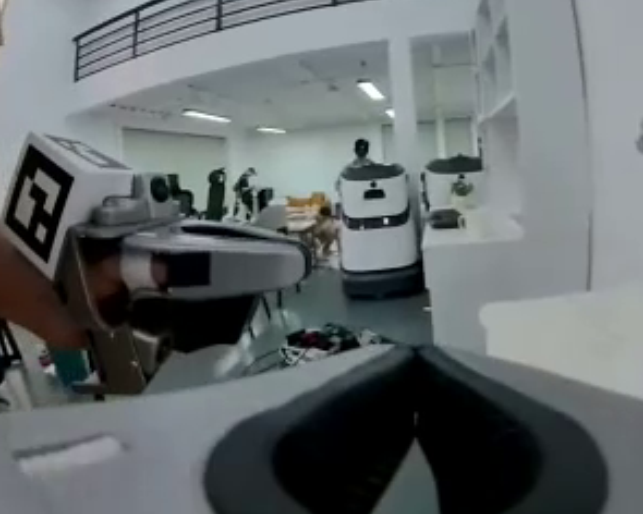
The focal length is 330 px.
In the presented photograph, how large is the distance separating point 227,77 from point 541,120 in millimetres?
4083

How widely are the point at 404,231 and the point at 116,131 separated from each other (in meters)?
5.176

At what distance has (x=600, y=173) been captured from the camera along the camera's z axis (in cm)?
78.6

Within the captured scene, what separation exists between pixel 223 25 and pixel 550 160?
13.720ft

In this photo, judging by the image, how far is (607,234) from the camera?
2.636ft

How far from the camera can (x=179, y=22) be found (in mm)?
3739

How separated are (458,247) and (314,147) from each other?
4.874 meters

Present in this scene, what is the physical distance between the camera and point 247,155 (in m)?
6.056

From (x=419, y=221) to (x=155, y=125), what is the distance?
4.914 metres

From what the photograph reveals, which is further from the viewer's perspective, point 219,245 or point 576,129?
point 576,129

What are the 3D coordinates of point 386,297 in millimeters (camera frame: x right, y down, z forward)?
(518, 337, 2682)

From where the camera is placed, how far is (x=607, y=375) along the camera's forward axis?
0.323m

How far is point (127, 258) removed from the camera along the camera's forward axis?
7.87 inches

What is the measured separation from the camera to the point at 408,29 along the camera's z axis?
2.757 m

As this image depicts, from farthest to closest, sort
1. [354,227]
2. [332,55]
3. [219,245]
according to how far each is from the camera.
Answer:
1. [332,55]
2. [354,227]
3. [219,245]

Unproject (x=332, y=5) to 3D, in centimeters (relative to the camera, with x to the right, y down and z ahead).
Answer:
(-2.9, -272.1, 298.2)

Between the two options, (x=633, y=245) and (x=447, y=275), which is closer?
(x=633, y=245)

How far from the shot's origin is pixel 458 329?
3.966ft

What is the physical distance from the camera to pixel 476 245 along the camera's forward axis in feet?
3.549

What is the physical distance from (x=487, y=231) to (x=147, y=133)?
19.930ft

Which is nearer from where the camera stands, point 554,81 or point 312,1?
point 554,81

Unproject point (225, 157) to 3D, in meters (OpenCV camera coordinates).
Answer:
(-1.922, -1.850, 6.342)

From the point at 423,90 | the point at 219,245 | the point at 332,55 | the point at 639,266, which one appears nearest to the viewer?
the point at 219,245
